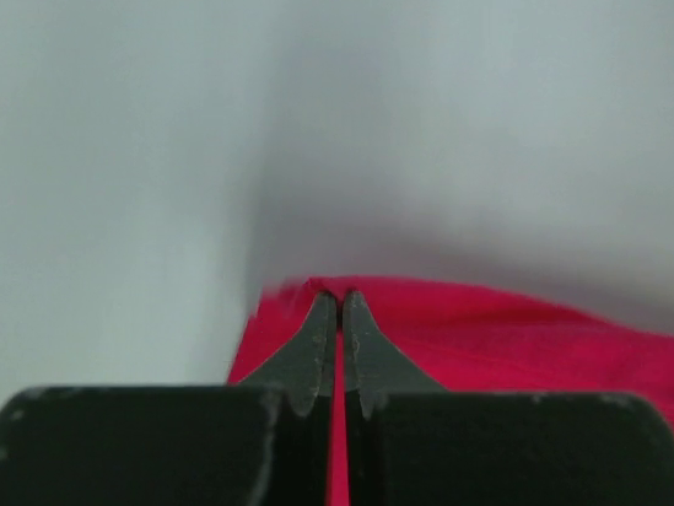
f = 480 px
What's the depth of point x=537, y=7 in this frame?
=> 26.0 cm
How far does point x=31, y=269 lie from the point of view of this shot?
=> 26.1 cm
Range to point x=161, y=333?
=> 26.2 cm
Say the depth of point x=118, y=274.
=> 26.2 cm
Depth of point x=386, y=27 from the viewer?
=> 26.0 cm
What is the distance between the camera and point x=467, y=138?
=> 26.0 cm
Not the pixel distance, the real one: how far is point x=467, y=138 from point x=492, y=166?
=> 2.1 cm
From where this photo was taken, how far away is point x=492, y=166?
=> 26.0 cm
